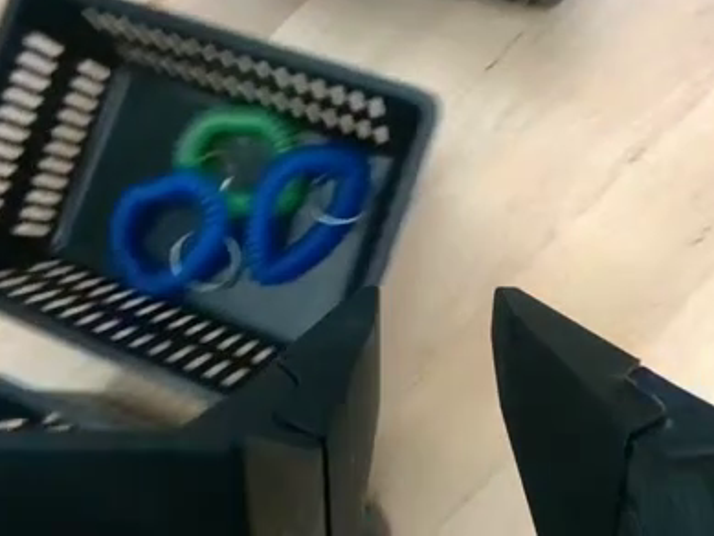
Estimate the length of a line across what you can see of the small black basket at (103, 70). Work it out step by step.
True size ≈ 11.2 cm
Edge pixels: (114, 361), (224, 32)
Size in the image = √((224 − 114)² + (361 − 32)²) = 347 px
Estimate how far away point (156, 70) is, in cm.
23.9
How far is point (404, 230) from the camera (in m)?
0.23
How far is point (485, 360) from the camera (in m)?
0.22
